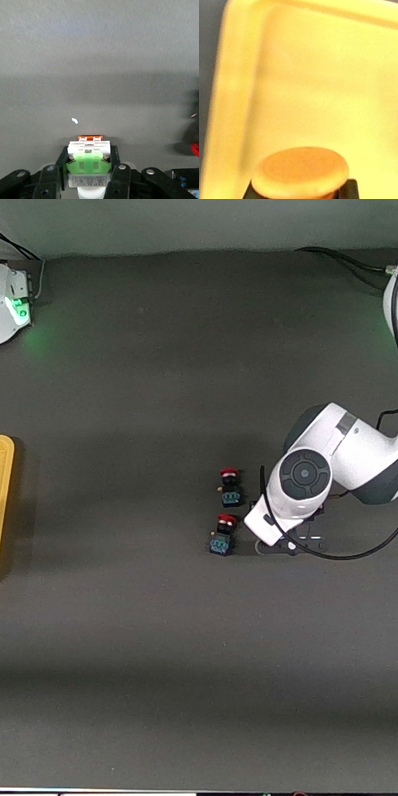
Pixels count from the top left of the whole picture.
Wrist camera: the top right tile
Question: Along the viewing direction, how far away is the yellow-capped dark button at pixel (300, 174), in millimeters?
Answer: Looks like 149 mm.

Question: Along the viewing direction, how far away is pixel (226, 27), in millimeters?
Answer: Looks like 291 mm.

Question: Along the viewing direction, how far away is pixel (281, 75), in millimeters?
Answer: Looks like 327 mm.

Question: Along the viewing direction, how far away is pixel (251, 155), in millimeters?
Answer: Looks like 358 mm.

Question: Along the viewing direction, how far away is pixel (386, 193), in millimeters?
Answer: Looks like 363 mm.

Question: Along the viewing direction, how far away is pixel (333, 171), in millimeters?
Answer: Looks like 147 mm.

